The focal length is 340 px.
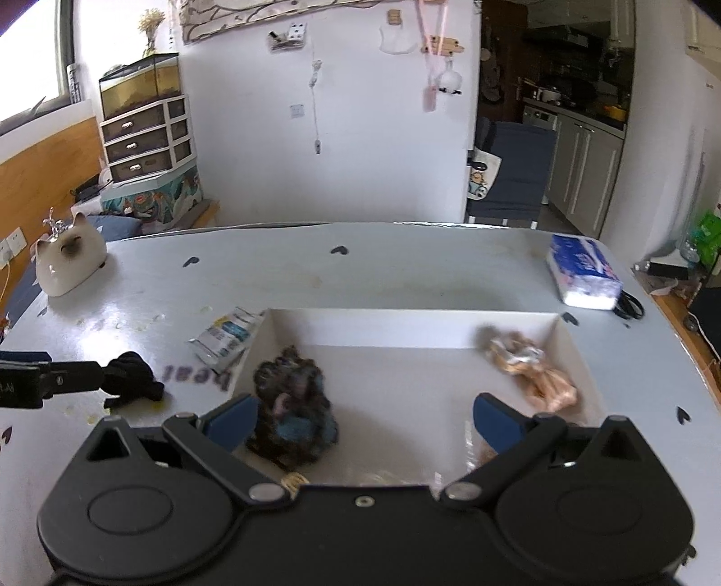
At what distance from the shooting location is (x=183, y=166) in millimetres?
1109

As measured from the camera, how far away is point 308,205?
1.37m

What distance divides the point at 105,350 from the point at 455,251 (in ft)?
1.78

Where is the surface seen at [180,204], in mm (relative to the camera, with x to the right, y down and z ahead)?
(-754, -436, 1139)

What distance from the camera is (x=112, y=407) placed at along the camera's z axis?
288mm

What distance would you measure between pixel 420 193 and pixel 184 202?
98.2 centimetres

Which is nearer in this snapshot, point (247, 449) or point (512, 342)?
point (247, 449)

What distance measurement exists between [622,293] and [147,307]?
72.1 centimetres

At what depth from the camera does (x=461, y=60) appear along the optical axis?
3.047ft

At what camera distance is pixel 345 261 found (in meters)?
0.49

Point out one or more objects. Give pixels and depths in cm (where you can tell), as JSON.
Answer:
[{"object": "blue tissue pack", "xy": [581, 270], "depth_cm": 37.9}, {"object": "dark fuzzy scrunchie", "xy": [293, 405], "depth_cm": 24.5}, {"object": "black hair tie", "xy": [628, 304]}, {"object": "white box", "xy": [405, 329], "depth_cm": 34.4}, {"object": "tan scrunchie", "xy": [531, 369], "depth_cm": 30.0}]

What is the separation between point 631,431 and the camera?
0.07m

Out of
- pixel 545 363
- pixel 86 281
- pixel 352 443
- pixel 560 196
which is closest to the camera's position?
pixel 352 443

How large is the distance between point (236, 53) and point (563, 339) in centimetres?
137.9

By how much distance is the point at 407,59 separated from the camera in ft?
3.13

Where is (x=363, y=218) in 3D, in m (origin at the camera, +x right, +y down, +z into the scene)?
(-0.024, -0.407, 1.408)

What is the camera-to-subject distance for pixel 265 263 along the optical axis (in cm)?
49.6

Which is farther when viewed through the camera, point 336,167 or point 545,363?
point 336,167
